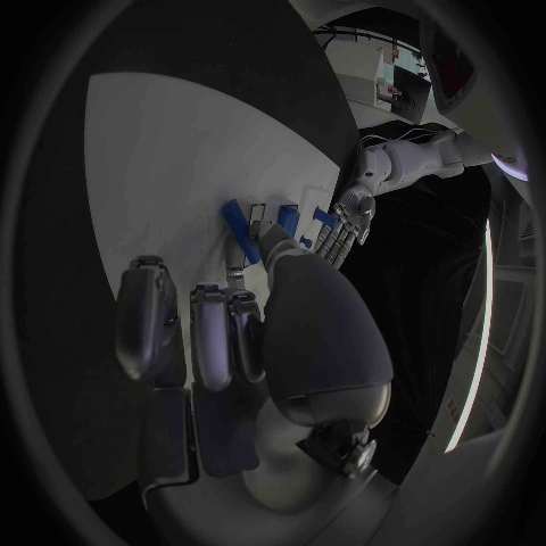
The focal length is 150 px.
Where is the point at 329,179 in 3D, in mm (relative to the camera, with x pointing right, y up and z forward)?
(117, 147, 267)

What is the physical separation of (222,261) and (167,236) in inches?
2.31

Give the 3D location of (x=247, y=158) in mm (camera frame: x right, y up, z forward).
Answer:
(-19, 76, 114)

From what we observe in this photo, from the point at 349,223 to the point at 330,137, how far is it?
17.7 cm

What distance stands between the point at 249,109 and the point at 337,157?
240mm

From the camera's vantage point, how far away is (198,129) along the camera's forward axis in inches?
2.94

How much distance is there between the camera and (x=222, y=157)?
0.318 feet

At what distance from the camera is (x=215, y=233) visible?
0.401ft

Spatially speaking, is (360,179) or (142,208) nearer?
(142,208)

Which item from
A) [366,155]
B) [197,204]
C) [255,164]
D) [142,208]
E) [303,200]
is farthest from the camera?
[366,155]

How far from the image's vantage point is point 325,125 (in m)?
0.184

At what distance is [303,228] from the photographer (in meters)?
0.252

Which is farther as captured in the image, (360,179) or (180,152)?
(360,179)

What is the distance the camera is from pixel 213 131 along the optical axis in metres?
0.083

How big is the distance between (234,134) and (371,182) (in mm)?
366

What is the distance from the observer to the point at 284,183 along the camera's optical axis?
0.547 feet

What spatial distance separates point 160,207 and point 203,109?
0.187 feet

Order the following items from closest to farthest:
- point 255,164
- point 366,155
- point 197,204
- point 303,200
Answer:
point 197,204 → point 255,164 → point 303,200 → point 366,155

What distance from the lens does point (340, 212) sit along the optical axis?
1.081 ft

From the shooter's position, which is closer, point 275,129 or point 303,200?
point 275,129

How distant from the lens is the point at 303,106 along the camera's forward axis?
0.133 meters

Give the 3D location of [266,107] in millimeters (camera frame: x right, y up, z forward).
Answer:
(-3, 115, 104)

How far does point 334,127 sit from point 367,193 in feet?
0.597
